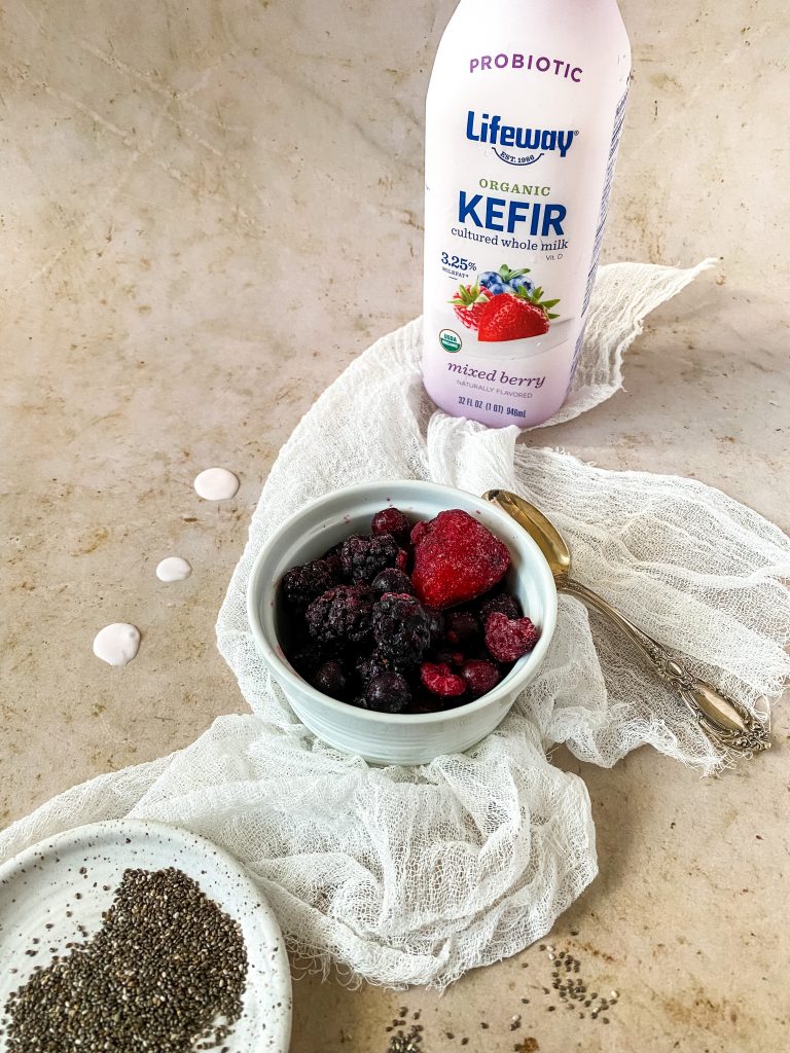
the blackberry seen at (340,615), width
Give it in cm. Digits only. Answer: 2.2
Please, the length of the gold spoon seen at (663,662) (cm)? Digits only. Answer: 15.3
Teleop here, how wide is the white ceramic bowl seen at (389,726) so I can set the jaws (cm)? Digits only. Answer: 11.0
For the log: distance between the gold spoon seen at (663,662) and the white ceramic bowl seen at (389,726) (cm)? Digits only. Answer: 13.2
Camera-to-gold spoon seen at (663,662) range (cm)? Digits only. Answer: 52.7
